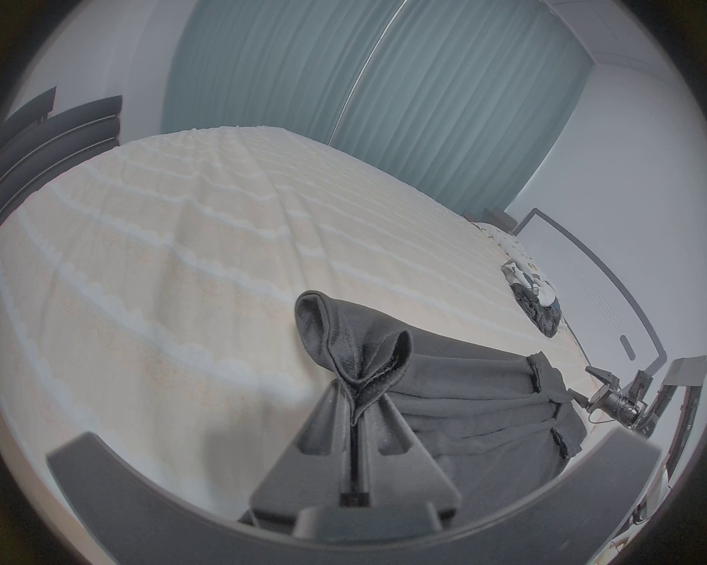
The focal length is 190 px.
The depth of the surface at 294,246 is 8.1 in.
The estimated depth of the surface at 463,135 from the camera is 46.4 in.
From the surface at 463,135 to the surface at 473,172 it is 13.4 in.
The picture puts the surface at 473,172 at a depth of 54.3 in.
The distance of the surface at 182,361 from the surface at 294,246 is about 6.0 in.
In terms of distance to the camera, between the surface at 440,290 and the surface at 331,279 the larger belongs to the surface at 440,290.
